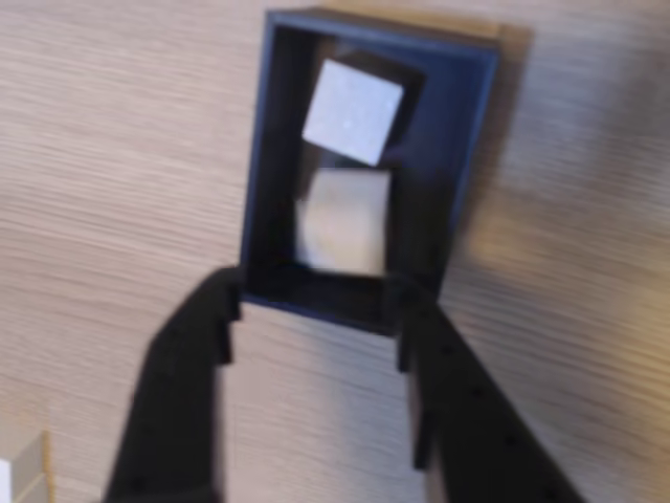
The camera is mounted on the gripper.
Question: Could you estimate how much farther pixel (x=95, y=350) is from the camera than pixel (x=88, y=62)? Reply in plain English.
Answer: Just about 3.7 centimeters.

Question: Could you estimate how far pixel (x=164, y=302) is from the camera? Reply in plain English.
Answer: Approximately 14.7 centimeters.

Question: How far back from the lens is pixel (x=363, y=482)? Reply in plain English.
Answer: It's roughly 16.1 centimeters from the lens.

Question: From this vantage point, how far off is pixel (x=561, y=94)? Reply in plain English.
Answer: It's about 11.0 centimeters away.

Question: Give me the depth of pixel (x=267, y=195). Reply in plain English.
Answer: Pixel (x=267, y=195) sits about 11.3 centimeters away.

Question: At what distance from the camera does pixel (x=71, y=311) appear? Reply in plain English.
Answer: Somewhere near 15.6 centimeters.

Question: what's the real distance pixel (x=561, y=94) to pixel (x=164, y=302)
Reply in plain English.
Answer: Close to 15.7 centimeters.

